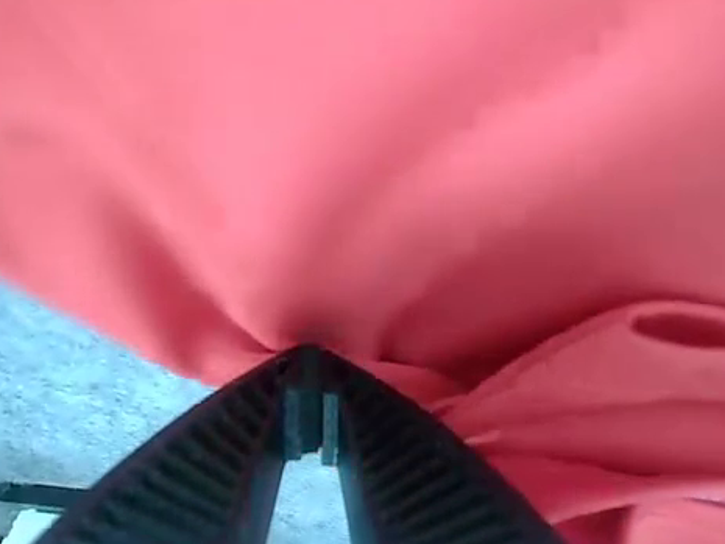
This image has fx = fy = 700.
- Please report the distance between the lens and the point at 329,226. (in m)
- 0.116m.
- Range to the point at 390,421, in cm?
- 11.1cm.
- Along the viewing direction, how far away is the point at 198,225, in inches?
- 4.8in.
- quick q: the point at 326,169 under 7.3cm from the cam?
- No.
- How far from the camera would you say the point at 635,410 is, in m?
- 0.132m.
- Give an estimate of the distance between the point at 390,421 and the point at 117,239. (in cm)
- 5.7cm.
